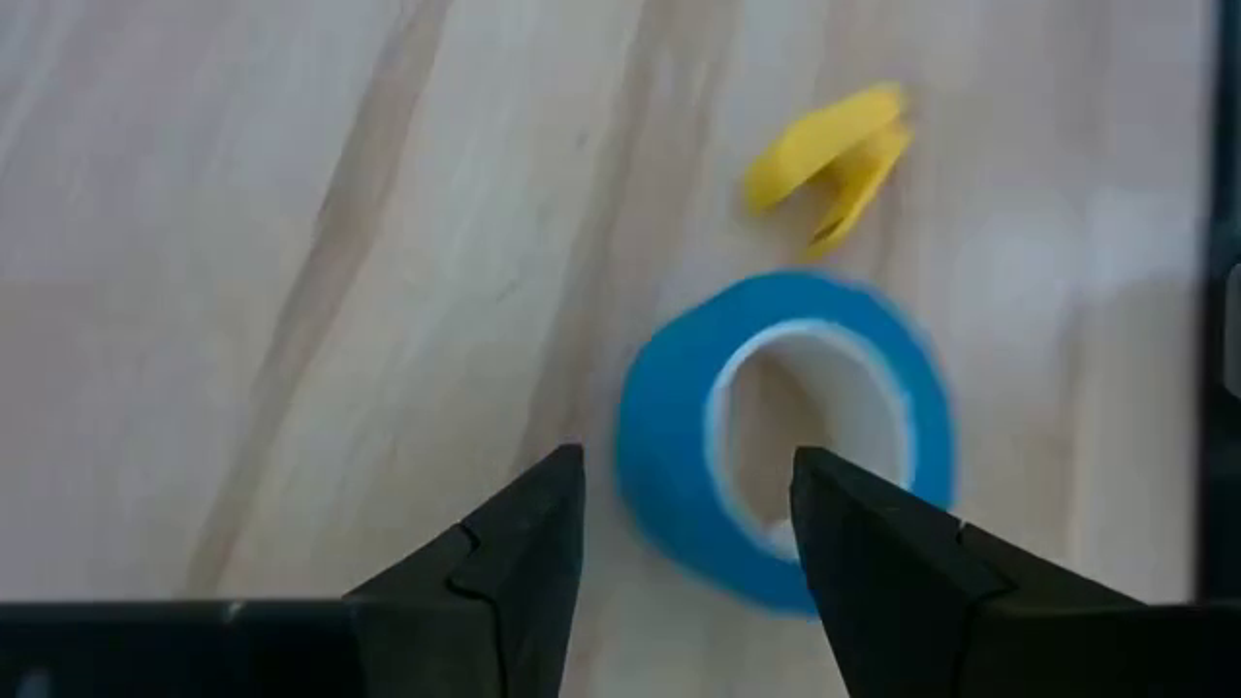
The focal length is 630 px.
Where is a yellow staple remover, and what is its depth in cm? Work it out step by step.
Pixel: (834, 158)
Opposite edges: (795, 121), (875, 194)
Span in pixels = √((875 − 795)² + (194 − 121)²) = 108 px
Physical span ≈ 2.4 cm
Distance = focal length × physical span ÷ span in pixels = 630 × 2.4 ÷ 108 = 14.0 cm
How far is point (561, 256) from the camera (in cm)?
12.8
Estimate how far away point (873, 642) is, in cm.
7.8
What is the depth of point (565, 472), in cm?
9.3
